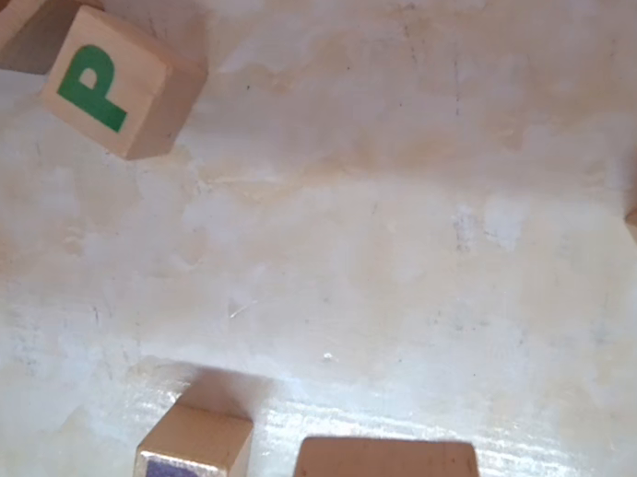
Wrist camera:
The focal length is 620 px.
The depth of the point at (366, 138) is 0.199 meters.
Taking depth into account, the point at (632, 388) and the point at (589, 302) are 0.031 meters apart.
The point at (222, 274) lies at roughly 0.213 meters from the camera.
Along the camera's viewing axis, the point at (329, 249) is 0.206 meters out.
The distance between the lens and the point at (459, 145) is 0.195 meters.
The estimated depth of the point at (632, 388) from the camera is 0.197 meters.
Measured from the camera, the point at (589, 302) is 0.195 meters away.
